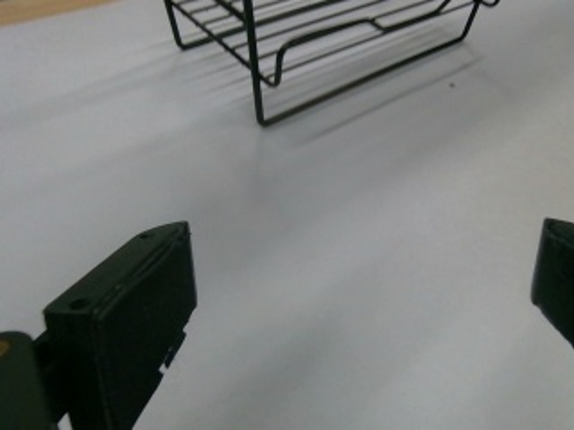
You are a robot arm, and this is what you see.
Measured from the camera, the closer of the surface at (214, 79) and the surface at (185, 25) is the surface at (214, 79).
Between the surface at (289, 169) and the surface at (356, 249), the one that lies farther from the camera is the surface at (289, 169).
In this photo, of the surface at (268, 212) and the surface at (517, 382), the one closer to the camera is the surface at (517, 382).
Relative to the camera, the surface at (200, 337) sits at a depth of 15.9 centimetres.
